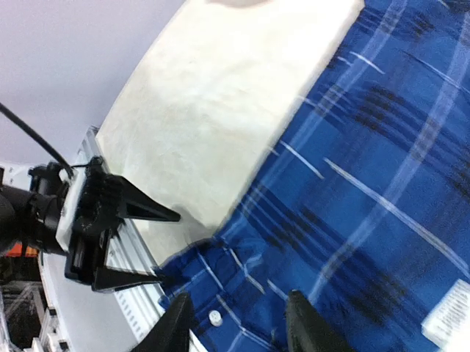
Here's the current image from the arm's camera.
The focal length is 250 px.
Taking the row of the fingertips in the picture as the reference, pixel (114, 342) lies below it.
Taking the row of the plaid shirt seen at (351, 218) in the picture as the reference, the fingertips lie below it.
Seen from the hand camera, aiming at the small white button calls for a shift down.
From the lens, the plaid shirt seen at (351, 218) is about 0.190 m away.
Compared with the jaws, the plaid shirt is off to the right.
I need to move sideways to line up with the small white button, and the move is 0.023 m to the left.
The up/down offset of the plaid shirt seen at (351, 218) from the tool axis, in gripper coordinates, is 0.025 m down.
